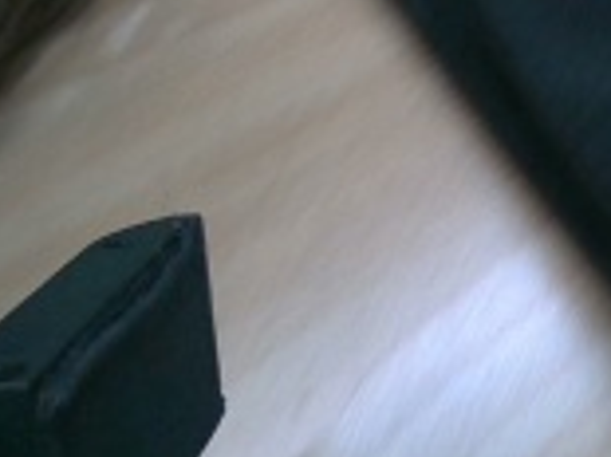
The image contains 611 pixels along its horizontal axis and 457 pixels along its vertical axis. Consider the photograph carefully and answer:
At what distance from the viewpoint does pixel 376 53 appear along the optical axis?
0.599 feet

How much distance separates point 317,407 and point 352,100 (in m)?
0.065

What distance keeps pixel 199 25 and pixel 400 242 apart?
0.220ft

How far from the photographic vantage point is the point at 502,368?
14.6cm

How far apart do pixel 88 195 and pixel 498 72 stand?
8.4cm

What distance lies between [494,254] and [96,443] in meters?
0.094

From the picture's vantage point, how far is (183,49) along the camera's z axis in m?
0.188

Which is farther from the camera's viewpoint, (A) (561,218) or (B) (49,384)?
(A) (561,218)

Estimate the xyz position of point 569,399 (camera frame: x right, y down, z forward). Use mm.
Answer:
(46, 30, 142)

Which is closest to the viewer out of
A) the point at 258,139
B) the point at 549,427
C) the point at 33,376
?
the point at 33,376

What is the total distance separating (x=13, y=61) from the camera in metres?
0.185

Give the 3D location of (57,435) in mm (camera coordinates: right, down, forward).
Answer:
(-20, 17, 74)

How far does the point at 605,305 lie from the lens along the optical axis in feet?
0.490

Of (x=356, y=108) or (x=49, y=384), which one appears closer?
(x=49, y=384)

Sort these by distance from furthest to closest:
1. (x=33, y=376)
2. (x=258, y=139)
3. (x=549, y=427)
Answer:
(x=258, y=139) > (x=549, y=427) > (x=33, y=376)

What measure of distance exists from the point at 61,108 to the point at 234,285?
5.4cm

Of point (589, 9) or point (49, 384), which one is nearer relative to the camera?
point (49, 384)

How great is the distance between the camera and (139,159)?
175mm

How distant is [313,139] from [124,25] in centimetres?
4.9

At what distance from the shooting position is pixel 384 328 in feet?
0.499

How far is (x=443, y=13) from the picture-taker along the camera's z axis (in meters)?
0.185

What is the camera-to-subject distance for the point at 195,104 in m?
0.180

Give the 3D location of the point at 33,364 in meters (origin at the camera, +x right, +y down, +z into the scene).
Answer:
(-0.022, 0.011, 0.076)
